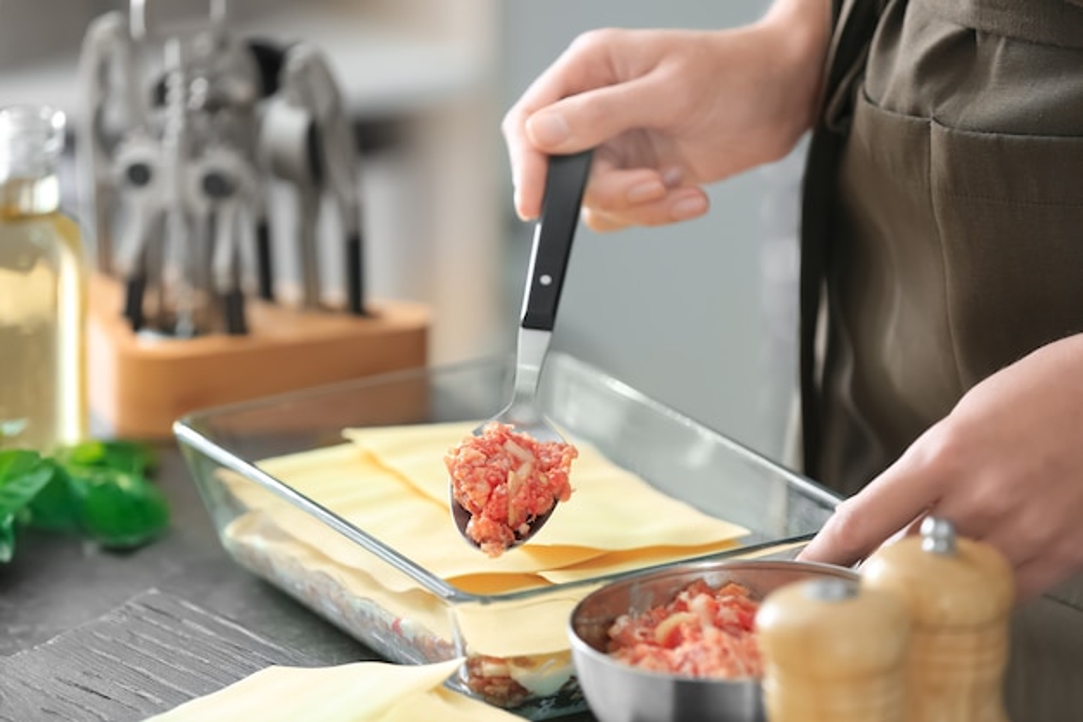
Roughly how far is the knife block @ [236, 362] from the metal spoon @ [540, 314] in the actual scene?
(a) 0.21m
(b) 0.36m
(c) 0.64m
(b)
Of the knife block @ [236, 362] and the metal spoon, which has the smaller depth?
(a) the metal spoon
(b) the knife block
(a)
